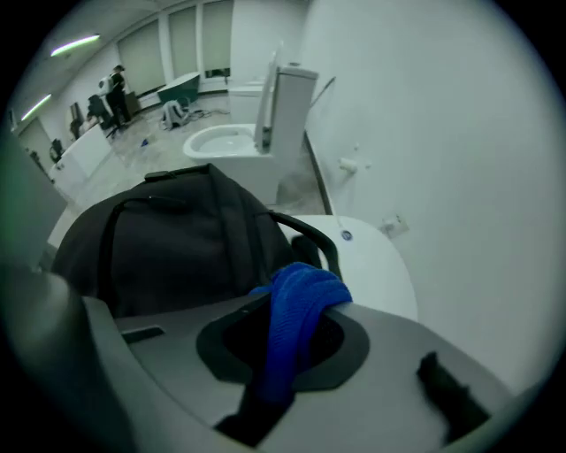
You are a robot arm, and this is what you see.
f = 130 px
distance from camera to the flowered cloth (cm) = not visible
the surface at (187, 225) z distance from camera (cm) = 10.1
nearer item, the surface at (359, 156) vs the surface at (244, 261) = surface at (244, 261)
